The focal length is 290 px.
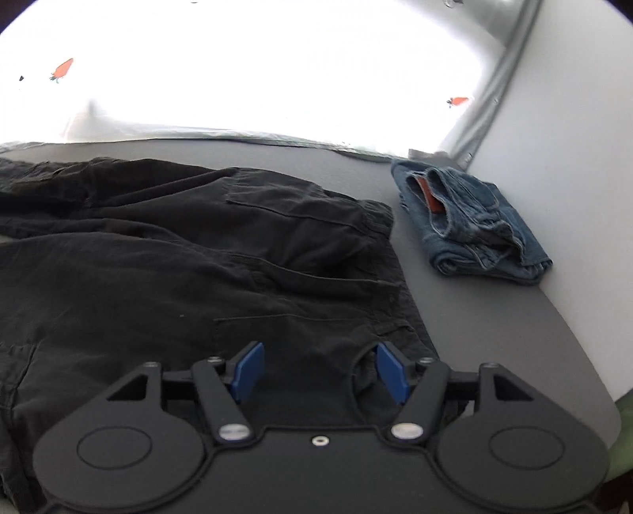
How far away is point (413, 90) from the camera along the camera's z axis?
52.3 cm

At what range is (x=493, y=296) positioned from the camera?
0.41 metres

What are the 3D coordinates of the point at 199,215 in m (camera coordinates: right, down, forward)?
(-0.122, -0.057, 0.263)

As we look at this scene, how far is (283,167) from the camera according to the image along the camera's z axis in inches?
19.37

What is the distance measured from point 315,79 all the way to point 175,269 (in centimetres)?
45.3

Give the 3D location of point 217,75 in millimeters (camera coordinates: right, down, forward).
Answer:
(-181, -340, 388)

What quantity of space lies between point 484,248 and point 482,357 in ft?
0.56

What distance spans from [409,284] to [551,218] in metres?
0.39

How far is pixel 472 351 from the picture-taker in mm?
321

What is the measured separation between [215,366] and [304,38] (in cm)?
51.8

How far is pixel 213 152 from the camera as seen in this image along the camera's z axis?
1.516ft

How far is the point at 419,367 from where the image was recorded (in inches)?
3.63

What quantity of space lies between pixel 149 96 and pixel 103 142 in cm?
13.1

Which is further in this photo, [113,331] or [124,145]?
[124,145]

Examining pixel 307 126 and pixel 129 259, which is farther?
pixel 307 126

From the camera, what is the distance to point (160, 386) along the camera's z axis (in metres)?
0.07

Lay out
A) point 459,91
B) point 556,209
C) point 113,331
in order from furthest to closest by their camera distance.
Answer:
1. point 459,91
2. point 556,209
3. point 113,331

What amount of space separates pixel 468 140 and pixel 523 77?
0.781 feet

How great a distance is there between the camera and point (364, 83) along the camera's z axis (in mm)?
486

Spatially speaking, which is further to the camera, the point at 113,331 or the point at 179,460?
the point at 113,331

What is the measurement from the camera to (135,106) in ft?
1.24

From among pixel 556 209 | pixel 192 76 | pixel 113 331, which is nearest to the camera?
pixel 113 331

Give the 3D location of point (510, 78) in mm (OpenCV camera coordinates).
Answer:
(458, -479, 481)
